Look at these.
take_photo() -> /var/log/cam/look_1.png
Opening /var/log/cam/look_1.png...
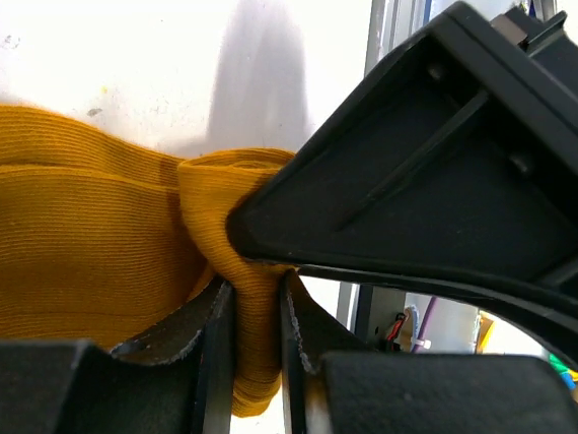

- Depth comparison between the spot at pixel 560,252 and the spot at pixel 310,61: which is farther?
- the spot at pixel 310,61
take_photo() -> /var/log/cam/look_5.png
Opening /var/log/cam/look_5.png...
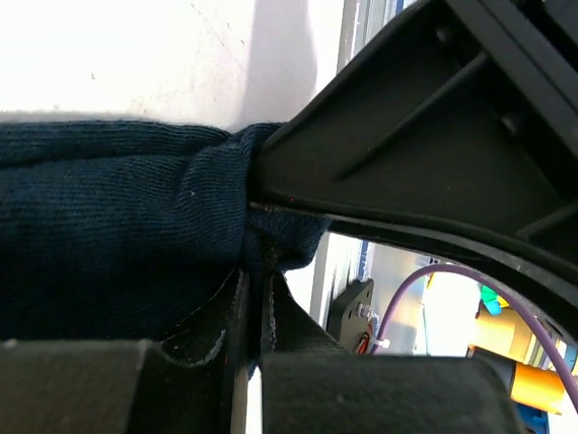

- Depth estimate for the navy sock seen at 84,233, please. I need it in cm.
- 8.0 cm
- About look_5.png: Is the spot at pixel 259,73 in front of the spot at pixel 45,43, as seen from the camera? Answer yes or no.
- no
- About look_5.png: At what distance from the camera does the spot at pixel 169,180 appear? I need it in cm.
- 10.2 cm
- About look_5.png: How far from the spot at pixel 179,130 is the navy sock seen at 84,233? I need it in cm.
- 4.1 cm
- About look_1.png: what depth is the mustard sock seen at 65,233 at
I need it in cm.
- 10.2 cm
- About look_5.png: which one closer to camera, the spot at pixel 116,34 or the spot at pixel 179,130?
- the spot at pixel 116,34
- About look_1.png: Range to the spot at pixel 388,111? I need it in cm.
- 11.0 cm
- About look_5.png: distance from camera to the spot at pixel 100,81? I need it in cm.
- 8.6 cm
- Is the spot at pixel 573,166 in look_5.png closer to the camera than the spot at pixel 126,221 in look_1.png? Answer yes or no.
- yes
